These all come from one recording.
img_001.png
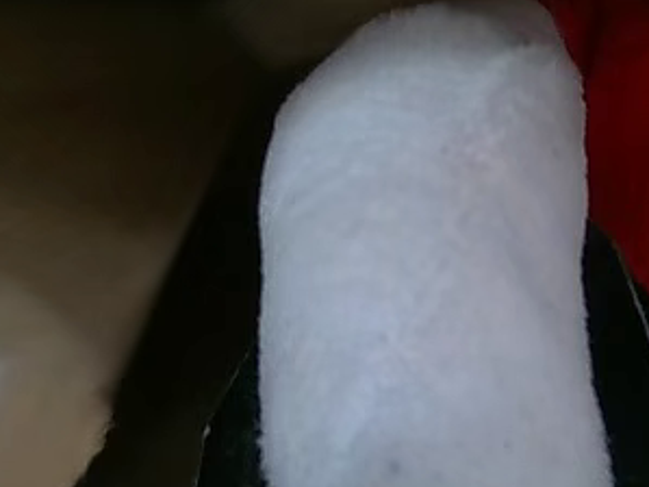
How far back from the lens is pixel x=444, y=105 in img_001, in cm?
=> 7
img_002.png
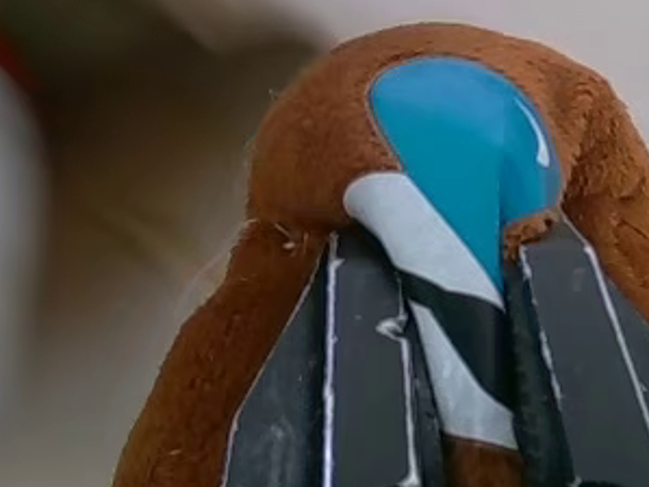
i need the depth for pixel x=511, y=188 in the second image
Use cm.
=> 9
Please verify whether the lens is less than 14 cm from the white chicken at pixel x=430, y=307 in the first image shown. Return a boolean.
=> true
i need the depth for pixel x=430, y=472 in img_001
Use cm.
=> 6
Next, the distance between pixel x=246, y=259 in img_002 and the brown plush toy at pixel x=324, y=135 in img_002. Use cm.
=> 2
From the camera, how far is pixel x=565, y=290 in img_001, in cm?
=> 7
